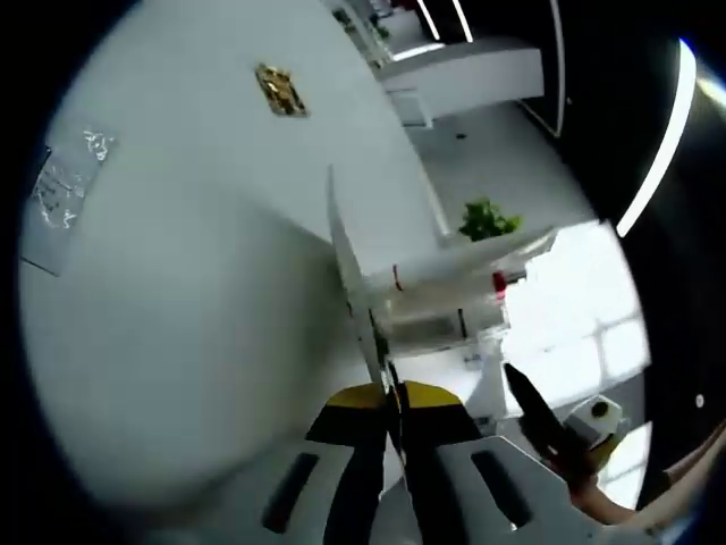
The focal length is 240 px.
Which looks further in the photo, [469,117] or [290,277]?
[469,117]

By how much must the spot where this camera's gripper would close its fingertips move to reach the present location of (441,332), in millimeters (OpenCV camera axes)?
(49, -6, 74)

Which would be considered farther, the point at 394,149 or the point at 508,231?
the point at 508,231

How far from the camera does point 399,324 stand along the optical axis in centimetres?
21.7

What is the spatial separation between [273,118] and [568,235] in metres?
2.838

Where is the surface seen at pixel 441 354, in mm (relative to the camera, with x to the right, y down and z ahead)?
(115, 158, 479)

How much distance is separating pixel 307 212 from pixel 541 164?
3.251 m

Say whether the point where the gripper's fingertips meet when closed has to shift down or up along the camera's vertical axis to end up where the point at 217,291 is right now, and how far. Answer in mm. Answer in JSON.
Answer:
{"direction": "up", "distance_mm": 45}

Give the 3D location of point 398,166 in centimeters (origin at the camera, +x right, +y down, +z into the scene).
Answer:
(3.0, -29.2, 57.3)

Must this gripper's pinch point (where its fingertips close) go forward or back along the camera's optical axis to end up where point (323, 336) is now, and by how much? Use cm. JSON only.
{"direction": "forward", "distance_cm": 2.9}

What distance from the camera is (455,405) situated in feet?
0.274

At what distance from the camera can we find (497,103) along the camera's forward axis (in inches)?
106.51

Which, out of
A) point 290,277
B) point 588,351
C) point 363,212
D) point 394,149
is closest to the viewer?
point 290,277

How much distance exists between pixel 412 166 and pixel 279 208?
0.791 m

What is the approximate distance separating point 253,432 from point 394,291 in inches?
6.67

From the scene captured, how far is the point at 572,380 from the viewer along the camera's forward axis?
1.662 meters

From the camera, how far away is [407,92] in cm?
84.1

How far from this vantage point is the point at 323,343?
15.2 centimetres

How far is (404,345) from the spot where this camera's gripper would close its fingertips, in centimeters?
9.0

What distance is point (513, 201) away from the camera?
2397mm

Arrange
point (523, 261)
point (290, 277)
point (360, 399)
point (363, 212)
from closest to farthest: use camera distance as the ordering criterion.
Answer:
point (360, 399)
point (290, 277)
point (523, 261)
point (363, 212)

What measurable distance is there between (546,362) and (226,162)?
255.9 cm

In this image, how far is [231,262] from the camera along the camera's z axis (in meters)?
0.100

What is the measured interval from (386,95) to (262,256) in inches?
42.53

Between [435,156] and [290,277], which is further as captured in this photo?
[435,156]

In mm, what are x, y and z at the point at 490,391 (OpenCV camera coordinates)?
(995, 1070, 1979)

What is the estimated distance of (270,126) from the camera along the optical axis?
0.142 m
